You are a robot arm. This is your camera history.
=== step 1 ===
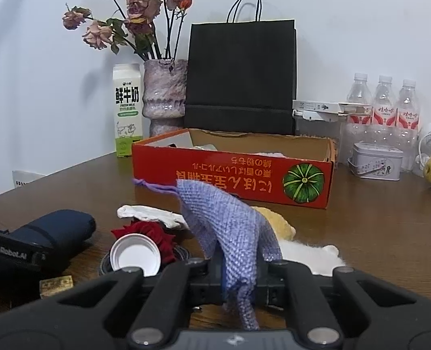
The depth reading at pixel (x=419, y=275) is 23.8 centimetres.
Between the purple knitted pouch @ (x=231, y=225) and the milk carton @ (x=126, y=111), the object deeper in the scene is the milk carton.
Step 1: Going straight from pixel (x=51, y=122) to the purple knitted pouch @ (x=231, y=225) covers 113.2 centimetres.
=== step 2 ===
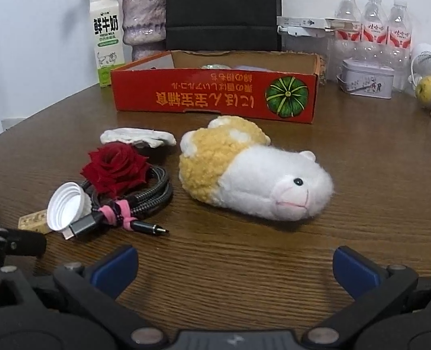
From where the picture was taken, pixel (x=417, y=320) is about 5.1 centimetres away.
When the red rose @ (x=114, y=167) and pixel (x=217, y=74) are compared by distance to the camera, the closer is the red rose @ (x=114, y=167).
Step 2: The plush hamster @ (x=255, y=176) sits 20.4 centimetres from the camera.
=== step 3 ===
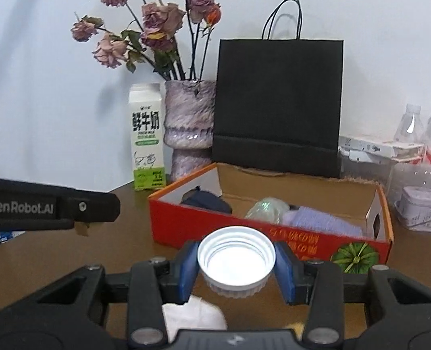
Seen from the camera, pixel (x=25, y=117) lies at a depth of 108.2 centimetres.
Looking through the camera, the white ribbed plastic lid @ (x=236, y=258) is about 13.4 centimetres away.
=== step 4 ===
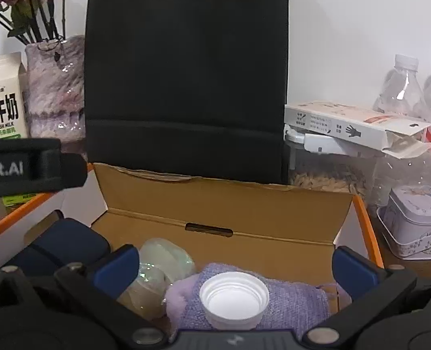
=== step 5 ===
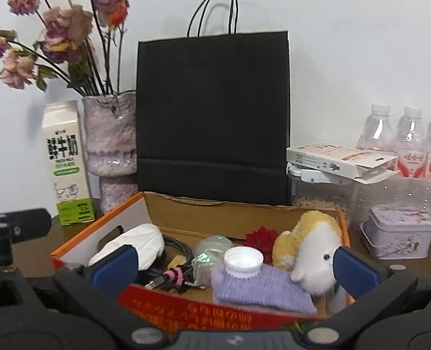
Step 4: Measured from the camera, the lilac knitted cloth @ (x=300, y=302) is 18.8 centimetres away.
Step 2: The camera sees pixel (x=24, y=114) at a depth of 106.5 centimetres.
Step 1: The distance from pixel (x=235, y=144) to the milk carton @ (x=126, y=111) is 28.3 centimetres.
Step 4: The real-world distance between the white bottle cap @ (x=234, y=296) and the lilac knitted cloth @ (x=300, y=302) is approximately 5.5 centimetres.
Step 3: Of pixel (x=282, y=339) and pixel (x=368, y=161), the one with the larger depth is pixel (x=368, y=161).
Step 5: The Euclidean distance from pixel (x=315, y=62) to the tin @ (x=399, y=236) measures 32.3 centimetres.
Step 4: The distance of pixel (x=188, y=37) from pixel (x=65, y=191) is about 22.2 centimetres.
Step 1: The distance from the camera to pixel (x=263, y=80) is 62.2 centimetres.
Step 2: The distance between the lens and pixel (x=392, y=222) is 21.2 centimetres.
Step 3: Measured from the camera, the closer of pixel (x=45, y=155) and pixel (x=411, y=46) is pixel (x=411, y=46).
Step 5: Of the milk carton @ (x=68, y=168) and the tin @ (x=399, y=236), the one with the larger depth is the milk carton.
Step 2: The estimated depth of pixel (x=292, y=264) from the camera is 18.6 centimetres.
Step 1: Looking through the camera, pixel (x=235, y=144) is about 66.8 centimetres away.
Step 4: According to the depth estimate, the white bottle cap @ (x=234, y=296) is 16.5 centimetres from the camera.
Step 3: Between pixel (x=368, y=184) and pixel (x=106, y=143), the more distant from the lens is pixel (x=106, y=143).
